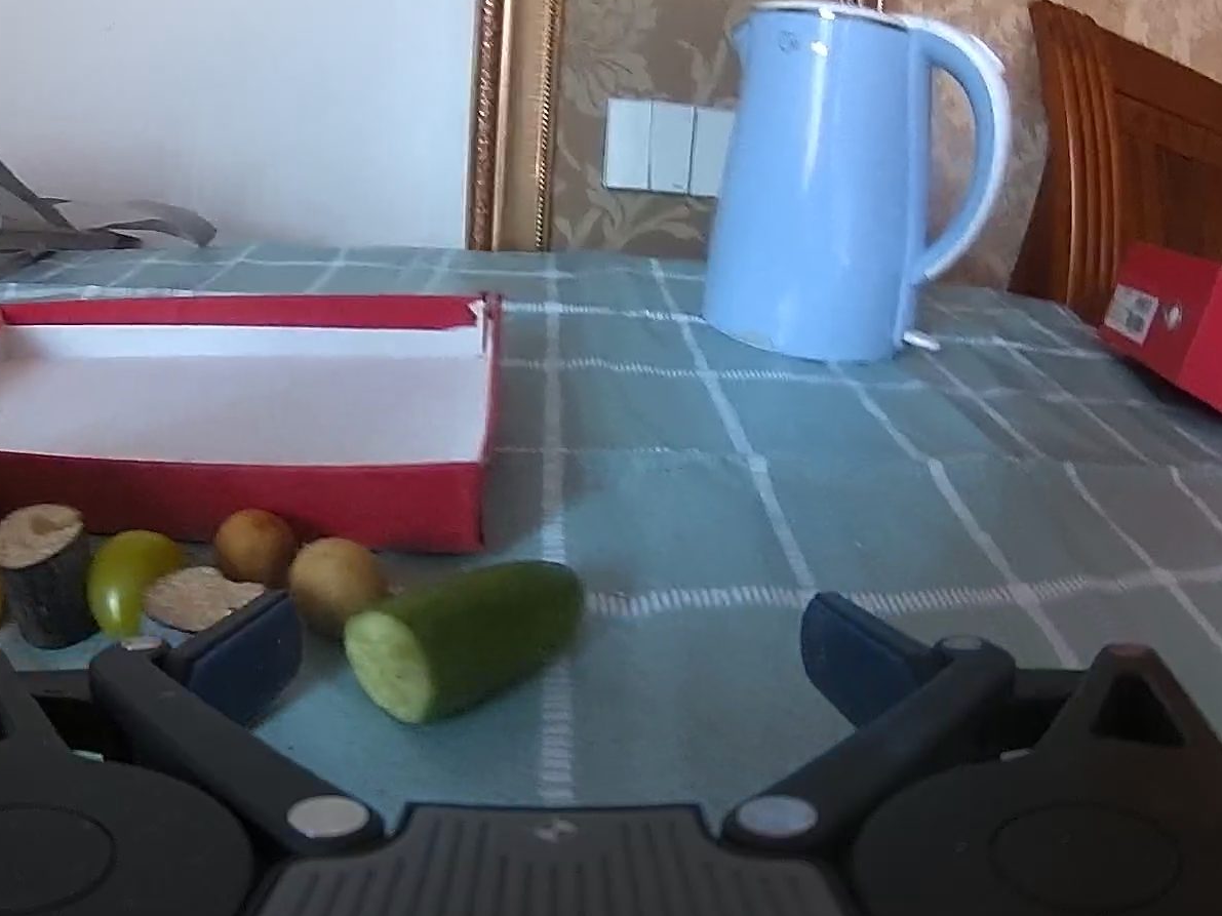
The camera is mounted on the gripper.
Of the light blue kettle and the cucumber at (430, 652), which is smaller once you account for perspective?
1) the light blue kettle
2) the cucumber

2

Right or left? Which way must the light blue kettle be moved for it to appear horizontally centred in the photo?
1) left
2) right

1

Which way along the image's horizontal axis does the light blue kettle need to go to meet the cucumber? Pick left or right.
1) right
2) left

2

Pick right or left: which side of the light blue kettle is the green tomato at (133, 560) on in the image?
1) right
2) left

2

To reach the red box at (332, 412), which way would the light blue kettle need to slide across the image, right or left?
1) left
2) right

1

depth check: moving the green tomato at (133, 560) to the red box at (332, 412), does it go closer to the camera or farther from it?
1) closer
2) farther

2

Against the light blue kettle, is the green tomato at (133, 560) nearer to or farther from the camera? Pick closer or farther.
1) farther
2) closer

2

